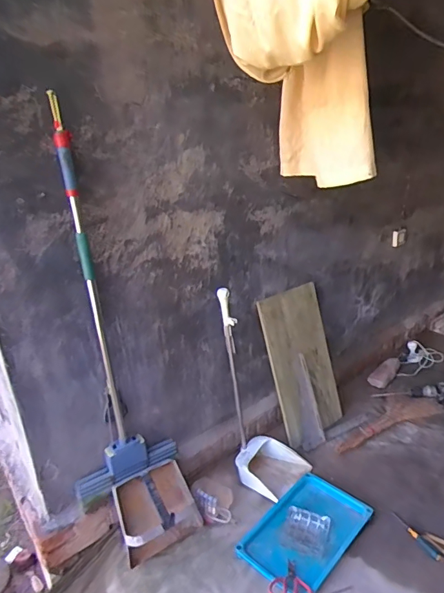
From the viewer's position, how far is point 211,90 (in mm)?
1395

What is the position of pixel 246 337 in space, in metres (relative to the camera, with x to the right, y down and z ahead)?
(0.103, 0.174, 1.800)

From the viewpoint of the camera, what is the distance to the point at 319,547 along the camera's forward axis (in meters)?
1.397

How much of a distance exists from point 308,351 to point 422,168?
1226mm

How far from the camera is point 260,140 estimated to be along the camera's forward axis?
1.559 meters

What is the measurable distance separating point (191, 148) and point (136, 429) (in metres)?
1.030

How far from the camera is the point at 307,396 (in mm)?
1886

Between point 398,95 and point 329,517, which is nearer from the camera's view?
point 329,517

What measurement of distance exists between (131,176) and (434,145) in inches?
70.77

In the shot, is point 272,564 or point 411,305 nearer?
point 272,564

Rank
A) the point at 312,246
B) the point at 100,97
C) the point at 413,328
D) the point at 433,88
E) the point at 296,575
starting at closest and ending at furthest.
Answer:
1. the point at 100,97
2. the point at 296,575
3. the point at 312,246
4. the point at 433,88
5. the point at 413,328

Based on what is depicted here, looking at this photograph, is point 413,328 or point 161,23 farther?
point 413,328

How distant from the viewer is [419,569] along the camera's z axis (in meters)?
1.322

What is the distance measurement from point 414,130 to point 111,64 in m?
1.607

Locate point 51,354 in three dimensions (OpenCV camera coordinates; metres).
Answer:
(-0.531, 0.180, 1.328)

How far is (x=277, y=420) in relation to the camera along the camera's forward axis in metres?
1.916

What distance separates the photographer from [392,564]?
4.408 ft

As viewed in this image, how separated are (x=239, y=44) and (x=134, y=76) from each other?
0.315 m

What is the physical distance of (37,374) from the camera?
4.355 feet

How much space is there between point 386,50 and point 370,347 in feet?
4.704

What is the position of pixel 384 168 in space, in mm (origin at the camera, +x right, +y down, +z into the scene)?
(784, -613, 2032)

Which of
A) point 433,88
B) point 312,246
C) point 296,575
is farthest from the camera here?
point 433,88

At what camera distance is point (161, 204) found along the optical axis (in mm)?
1401
